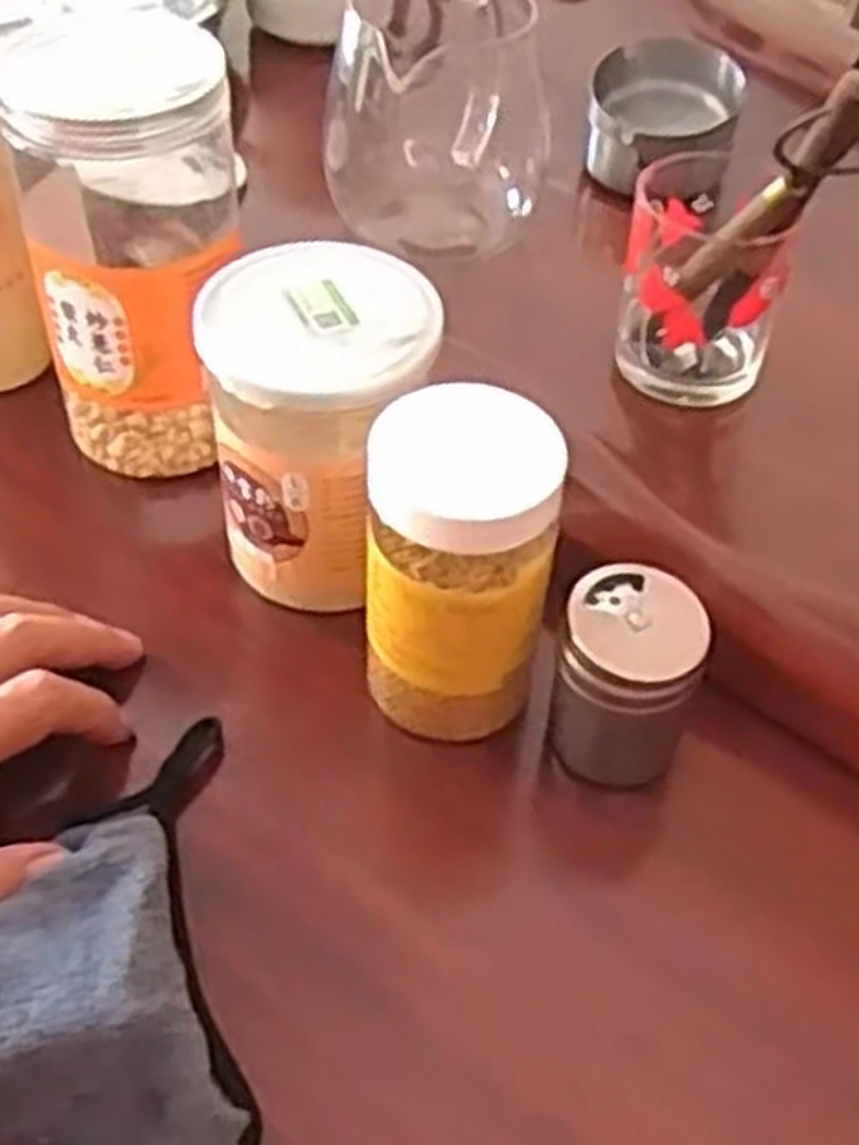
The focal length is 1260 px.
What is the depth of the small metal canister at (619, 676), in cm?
43.2
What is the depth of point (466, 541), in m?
0.400
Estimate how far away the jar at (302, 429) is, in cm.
46.3
